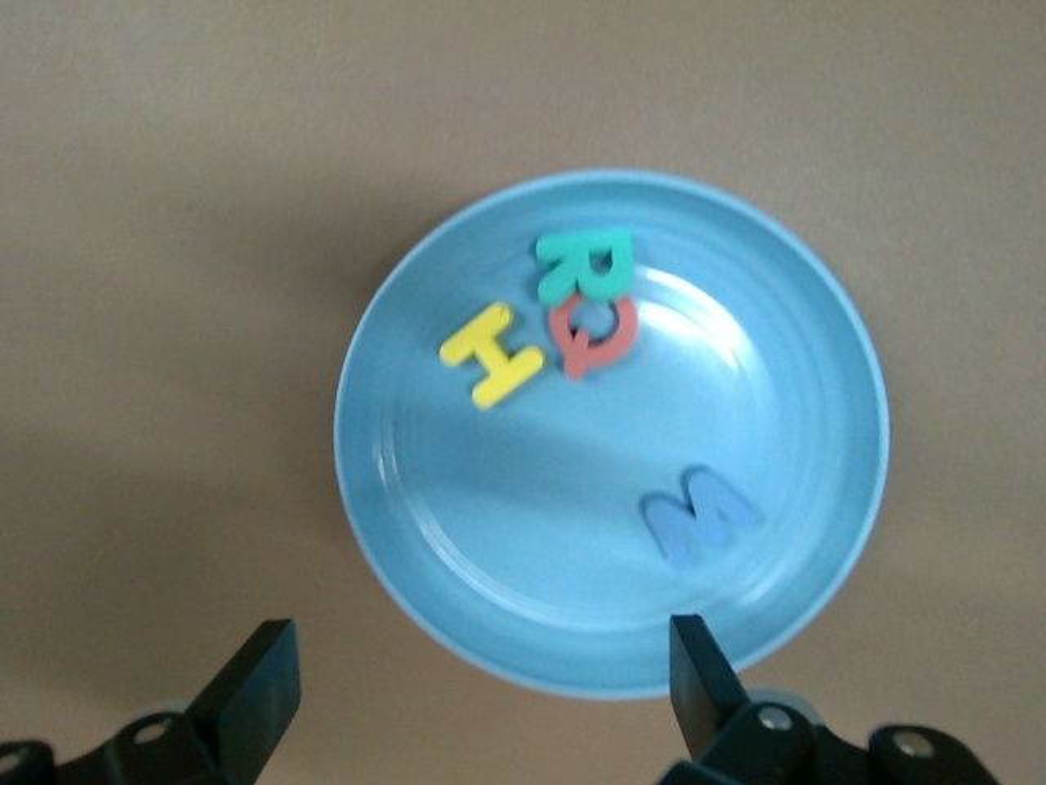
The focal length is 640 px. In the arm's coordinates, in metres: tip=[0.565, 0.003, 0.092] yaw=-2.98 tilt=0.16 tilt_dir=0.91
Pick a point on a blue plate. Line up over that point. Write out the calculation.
Blue plate: pixel (502, 524)
Going straight down, the gripper lands at: (522, 499)
Offset right in the image ~ -0.008 m
Offset up in the image ~ -0.011 m
Image right, in the arm's axes = (cos(yaw), sin(yaw)) = (cos(-2.98), sin(-2.98)) = (-0.987, -0.161)
Image up, in the arm's axes = (-sin(yaw), cos(yaw)) = (0.161, -0.987)
Move = offset right * image right + offset up * image up = -0.008 * (-0.987, -0.161) + (-0.011) * (0.161, -0.987) = (0.006, 0.012) m
New position = tip + move = (0.565, 0.003) + (0.006, 0.012) = (0.571, 0.015) m
Length of the move = sqrt(0.006**2 + 0.012**2) = 0.013 m
Lined up already (within 0.02 m)? 0.013 < 0.02, so yes
